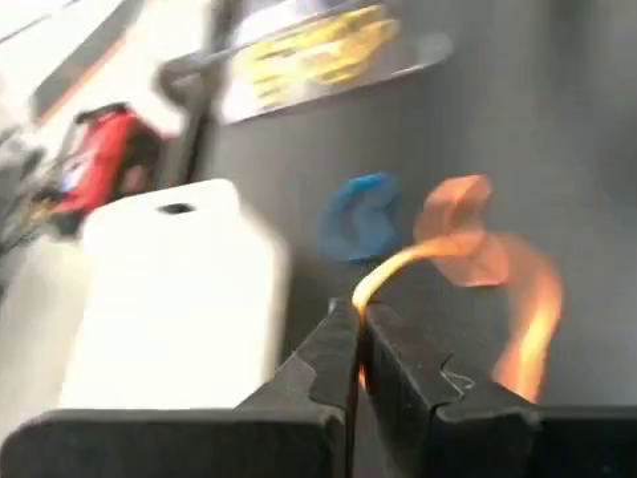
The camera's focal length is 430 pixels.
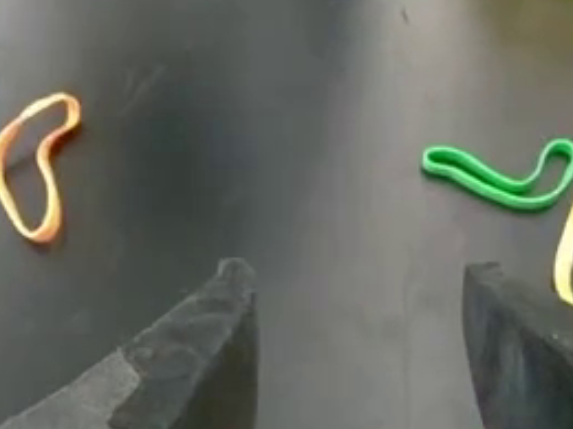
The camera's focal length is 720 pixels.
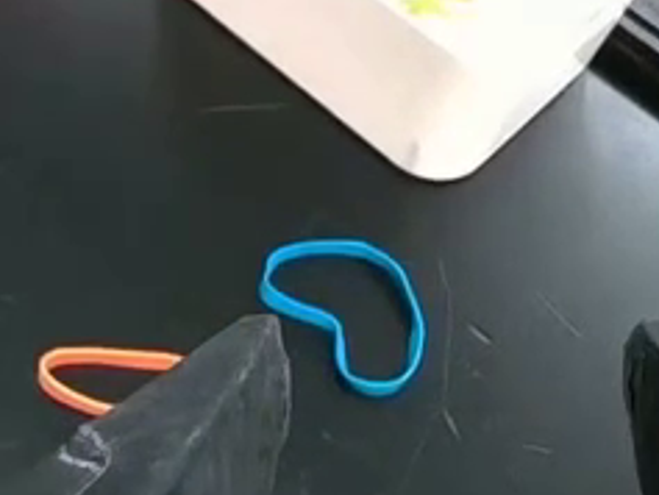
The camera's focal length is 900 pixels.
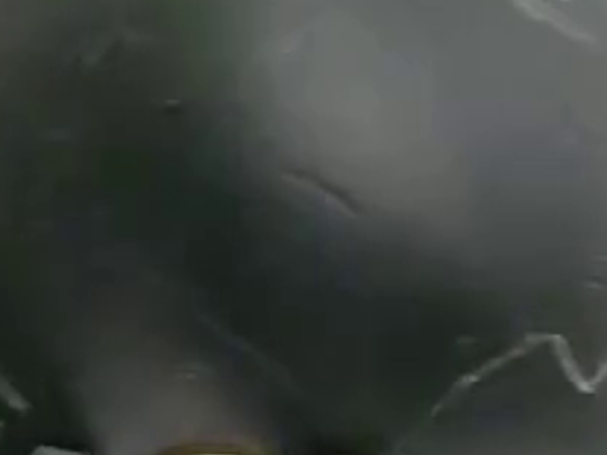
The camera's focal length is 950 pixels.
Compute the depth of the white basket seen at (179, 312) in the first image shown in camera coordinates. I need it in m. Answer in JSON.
{"result_m": 0.349}

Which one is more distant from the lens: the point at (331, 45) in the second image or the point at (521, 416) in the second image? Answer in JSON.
{"result": "point at (331, 45) in the second image"}

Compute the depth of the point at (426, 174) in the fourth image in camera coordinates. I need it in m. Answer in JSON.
{"result_m": 0.093}

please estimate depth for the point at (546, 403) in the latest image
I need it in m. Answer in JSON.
{"result_m": 0.100}

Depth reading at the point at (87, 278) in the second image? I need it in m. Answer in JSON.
{"result_m": 0.286}

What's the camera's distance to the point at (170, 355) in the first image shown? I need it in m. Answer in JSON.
{"result_m": 0.337}

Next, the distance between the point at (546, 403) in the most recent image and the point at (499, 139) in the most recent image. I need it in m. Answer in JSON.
{"result_m": 0.027}

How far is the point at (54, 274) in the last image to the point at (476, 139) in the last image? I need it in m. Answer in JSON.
{"result_m": 0.041}

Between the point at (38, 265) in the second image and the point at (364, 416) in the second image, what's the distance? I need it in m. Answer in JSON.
{"result_m": 0.141}

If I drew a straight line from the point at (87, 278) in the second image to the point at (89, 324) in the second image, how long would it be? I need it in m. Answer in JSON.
{"result_m": 0.020}

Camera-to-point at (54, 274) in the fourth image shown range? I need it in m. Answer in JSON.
{"result_m": 0.088}

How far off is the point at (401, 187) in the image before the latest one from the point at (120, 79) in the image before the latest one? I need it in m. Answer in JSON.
{"result_m": 0.121}

